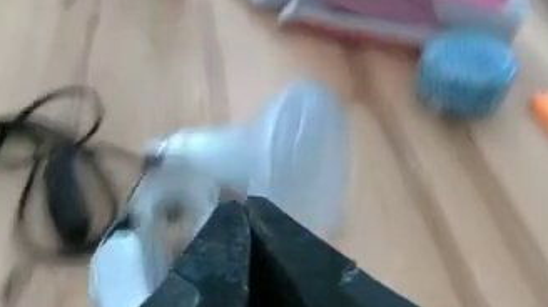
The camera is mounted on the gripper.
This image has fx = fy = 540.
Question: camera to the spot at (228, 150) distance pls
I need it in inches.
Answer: Its depth is about 12 inches.

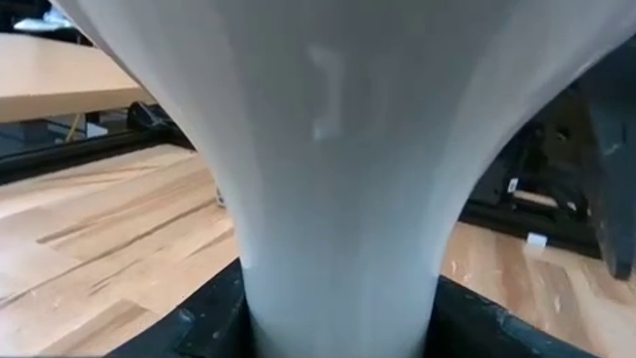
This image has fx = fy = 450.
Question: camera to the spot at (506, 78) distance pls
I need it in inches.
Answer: Its depth is about 2 inches.

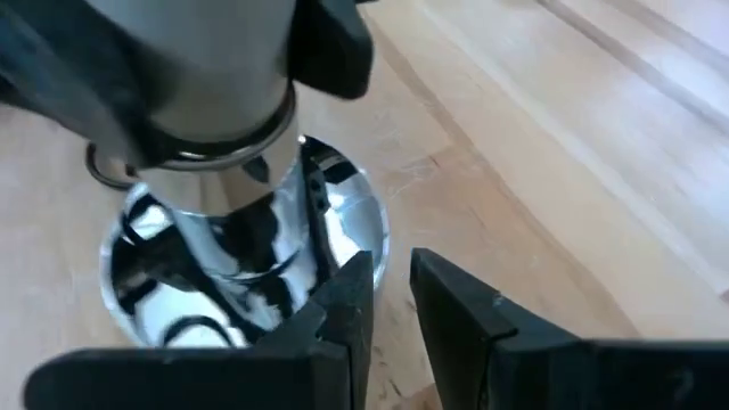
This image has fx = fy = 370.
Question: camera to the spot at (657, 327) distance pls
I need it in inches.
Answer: Its depth is about 5 inches.

